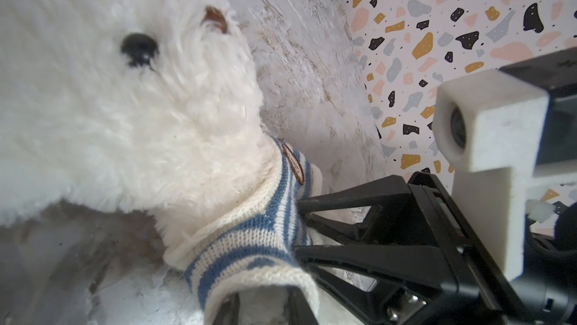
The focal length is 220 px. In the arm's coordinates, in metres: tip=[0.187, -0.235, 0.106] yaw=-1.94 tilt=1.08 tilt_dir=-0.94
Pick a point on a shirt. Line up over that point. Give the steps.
Shirt: pixel (243, 239)
Where the gripper would land: (164, 288)
Offset right in the picture ≈ -0.002 m
Offset up in the picture ≈ 0.025 m
Picture right, in the arm's axes = (cos(yaw), sin(yaw)) = (cos(-1.94), sin(-1.94)) = (-0.361, -0.933)
Picture up, in the arm's axes = (-sin(yaw), cos(yaw)) = (0.933, -0.361)
Move = offset right * picture right + offset up * picture up = -0.002 * (-0.361, -0.933) + 0.025 * (0.933, -0.361) = (0.024, -0.007) m
Goal = tip + move = (0.187, -0.235) + (0.024, -0.007) = (0.211, -0.242) m
Distance to move = sqrt(0.024^2 + (-0.007)^2) = 0.025 m
Lined up before the move (within 0.02 m)? 0.025 >= 0.02, so no
